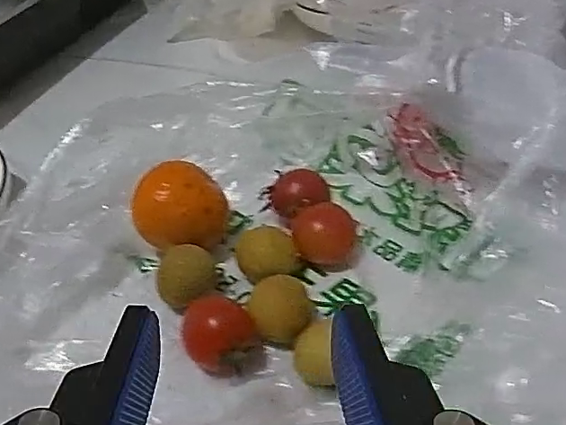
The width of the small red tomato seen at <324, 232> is 3 cm.
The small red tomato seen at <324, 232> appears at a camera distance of 23 cm.
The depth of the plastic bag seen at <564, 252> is 20 cm.
